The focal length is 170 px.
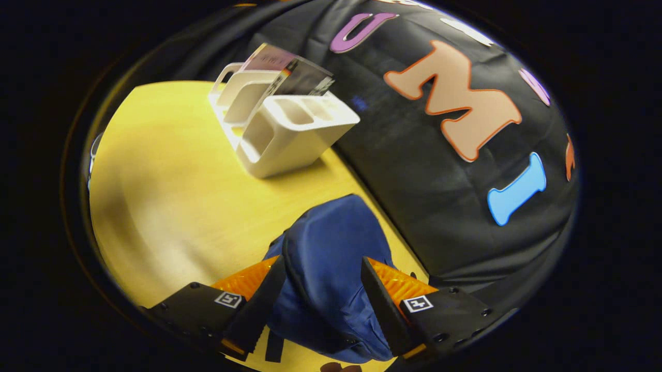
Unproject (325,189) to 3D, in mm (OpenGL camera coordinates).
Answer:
(-17, 1, -418)

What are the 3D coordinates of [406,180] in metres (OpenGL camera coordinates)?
(0.254, 0.038, -0.523)

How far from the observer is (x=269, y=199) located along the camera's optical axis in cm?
28.5

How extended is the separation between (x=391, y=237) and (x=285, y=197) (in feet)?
1.252

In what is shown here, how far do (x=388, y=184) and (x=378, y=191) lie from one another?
0.179 feet

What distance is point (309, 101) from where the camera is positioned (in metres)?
0.330

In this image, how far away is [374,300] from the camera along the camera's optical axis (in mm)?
88

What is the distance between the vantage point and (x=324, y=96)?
1.368 ft

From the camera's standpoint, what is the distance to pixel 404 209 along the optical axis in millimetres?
573

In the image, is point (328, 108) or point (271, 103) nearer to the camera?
point (271, 103)

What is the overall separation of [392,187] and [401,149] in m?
0.159

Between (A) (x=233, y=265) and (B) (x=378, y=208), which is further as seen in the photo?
(B) (x=378, y=208)

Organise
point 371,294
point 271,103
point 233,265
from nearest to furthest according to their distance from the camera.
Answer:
point 371,294, point 233,265, point 271,103

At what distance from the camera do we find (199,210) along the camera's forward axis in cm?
18.4

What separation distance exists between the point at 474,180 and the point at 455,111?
0.812 feet

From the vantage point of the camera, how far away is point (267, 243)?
230 millimetres

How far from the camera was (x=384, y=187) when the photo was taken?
582mm
